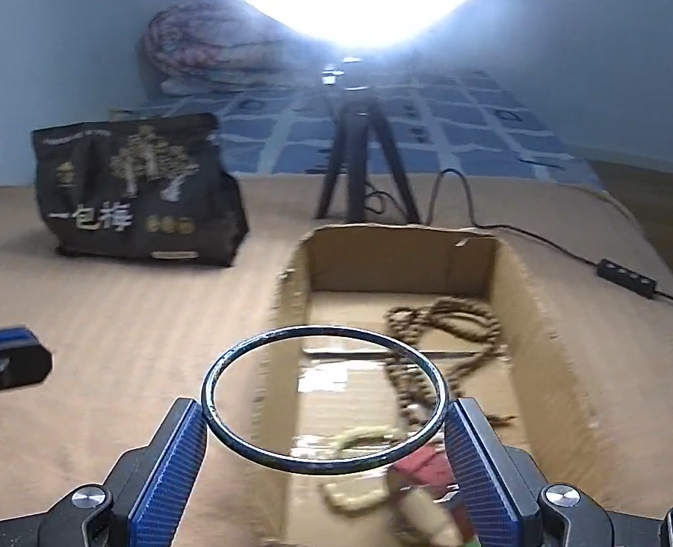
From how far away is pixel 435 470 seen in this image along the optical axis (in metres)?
0.192

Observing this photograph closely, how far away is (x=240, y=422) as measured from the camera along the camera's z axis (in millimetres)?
290

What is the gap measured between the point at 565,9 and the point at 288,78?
1.077 metres

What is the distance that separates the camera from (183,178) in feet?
1.340

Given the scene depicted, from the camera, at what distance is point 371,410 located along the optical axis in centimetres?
29.4

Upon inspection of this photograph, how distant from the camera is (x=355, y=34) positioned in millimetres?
349

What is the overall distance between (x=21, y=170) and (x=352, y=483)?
797mm

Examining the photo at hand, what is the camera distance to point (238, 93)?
1090 mm

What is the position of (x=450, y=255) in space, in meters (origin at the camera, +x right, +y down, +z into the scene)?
(0.096, -0.016, 0.378)

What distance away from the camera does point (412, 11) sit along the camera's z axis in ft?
1.065

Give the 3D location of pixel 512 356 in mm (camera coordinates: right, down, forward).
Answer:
(131, 60, 319)

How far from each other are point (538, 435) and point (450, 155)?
55.7cm

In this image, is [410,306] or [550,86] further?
[550,86]

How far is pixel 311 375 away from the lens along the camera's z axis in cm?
32.0

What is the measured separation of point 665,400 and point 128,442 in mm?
402

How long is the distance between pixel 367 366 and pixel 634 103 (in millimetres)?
1813

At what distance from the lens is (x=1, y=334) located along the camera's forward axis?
0.150 metres

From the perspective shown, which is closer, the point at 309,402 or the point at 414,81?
the point at 309,402

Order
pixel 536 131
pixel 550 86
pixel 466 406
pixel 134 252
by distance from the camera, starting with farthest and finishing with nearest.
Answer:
pixel 550 86, pixel 536 131, pixel 134 252, pixel 466 406

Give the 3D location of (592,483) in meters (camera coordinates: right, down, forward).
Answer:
(0.129, 0.104, 0.187)

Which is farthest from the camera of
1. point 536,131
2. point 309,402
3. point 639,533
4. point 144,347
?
point 536,131

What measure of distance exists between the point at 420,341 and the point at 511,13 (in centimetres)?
151.3

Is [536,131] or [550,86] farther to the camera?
[550,86]
